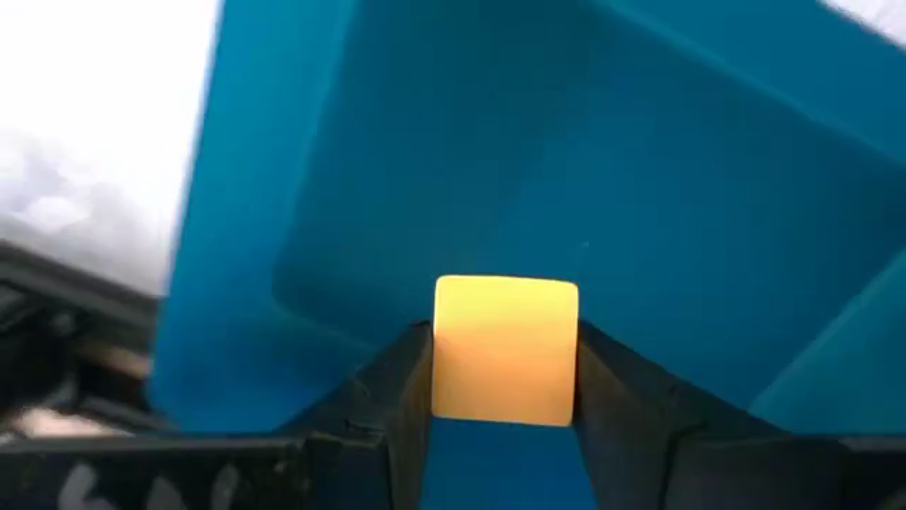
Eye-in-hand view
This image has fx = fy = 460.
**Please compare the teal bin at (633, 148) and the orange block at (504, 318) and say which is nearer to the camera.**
the orange block

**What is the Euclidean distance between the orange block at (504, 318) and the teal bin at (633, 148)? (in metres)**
0.114 m

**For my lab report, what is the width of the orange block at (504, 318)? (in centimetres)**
2.9 cm

